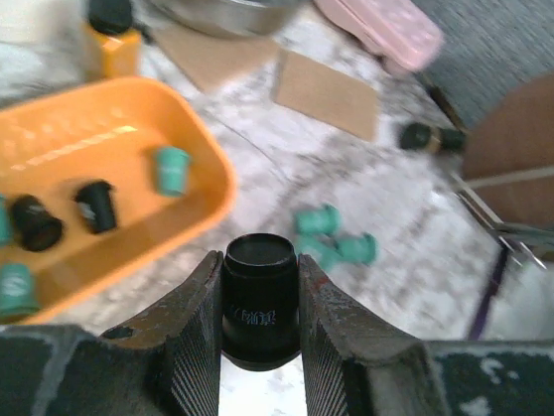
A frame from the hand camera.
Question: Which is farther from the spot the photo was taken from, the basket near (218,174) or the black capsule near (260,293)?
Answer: the basket

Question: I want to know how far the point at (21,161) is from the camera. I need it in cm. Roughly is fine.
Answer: roughly 34 cm

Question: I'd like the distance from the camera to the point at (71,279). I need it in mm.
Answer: roughly 324 mm

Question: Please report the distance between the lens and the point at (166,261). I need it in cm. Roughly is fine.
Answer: roughly 37 cm

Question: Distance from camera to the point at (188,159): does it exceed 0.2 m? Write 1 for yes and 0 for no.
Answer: 1

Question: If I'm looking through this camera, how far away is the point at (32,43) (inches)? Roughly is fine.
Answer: roughly 16 in

